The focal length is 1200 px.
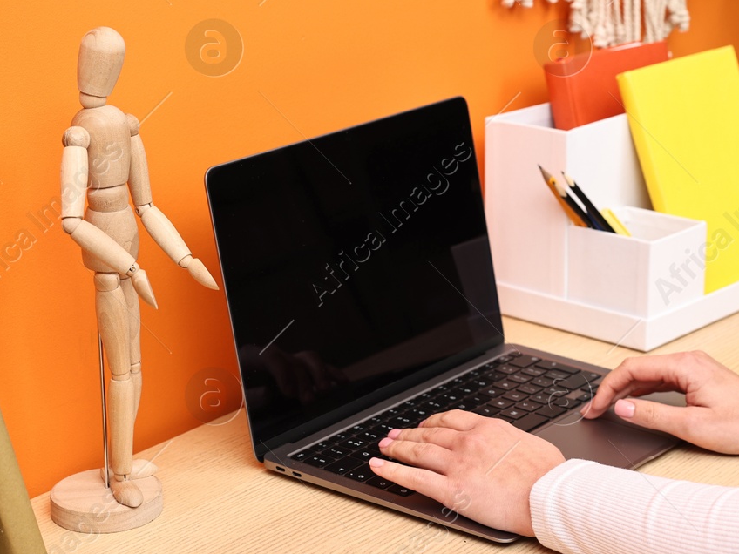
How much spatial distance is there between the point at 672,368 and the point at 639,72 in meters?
0.47

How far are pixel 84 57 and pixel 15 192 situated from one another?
6.9 inches

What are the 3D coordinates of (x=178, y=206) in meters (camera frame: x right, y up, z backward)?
(-0.18, 0.07, -1.16)

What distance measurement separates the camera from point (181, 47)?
44.0 inches

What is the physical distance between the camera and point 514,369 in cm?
125

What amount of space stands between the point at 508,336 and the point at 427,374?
177 mm

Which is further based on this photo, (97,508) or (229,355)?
(229,355)

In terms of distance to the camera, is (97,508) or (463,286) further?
(463,286)

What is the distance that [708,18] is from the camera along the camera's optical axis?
1.81 m

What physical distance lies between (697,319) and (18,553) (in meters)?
0.82

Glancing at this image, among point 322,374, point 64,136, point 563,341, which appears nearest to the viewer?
point 64,136

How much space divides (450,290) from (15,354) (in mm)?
449

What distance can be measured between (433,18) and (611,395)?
0.51 meters

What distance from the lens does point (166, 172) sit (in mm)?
1138

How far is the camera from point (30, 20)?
0.99 meters

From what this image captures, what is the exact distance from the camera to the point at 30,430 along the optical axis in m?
1.07

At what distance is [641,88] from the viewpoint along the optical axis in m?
1.43

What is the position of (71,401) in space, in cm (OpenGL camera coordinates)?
(-27, -11, -110)

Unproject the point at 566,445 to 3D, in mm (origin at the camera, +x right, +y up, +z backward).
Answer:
(175, -150, -1070)

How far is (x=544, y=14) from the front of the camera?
154cm

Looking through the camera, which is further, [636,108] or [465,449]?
[636,108]

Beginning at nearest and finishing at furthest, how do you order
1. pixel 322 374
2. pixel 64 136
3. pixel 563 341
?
pixel 64 136 → pixel 322 374 → pixel 563 341

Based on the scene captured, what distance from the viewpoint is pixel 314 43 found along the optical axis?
125cm
